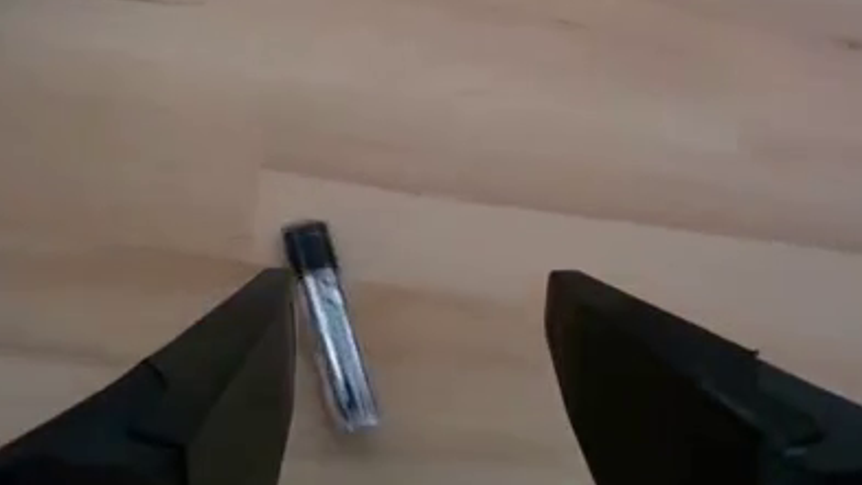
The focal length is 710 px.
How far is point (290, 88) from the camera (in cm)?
17.0
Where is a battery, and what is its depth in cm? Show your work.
Location: (327, 323)
Edges: (302, 222), (358, 432)
Size in pixels = sqrt((358 - 302)^2 + (432 - 222)^2) = 217 px
Real size ≈ 4.5 cm
Depth = focal length * real size / size in pixels = 710 * 4.5 / 217 = 14.7 cm
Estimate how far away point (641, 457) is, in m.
0.08
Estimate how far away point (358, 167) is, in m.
0.17
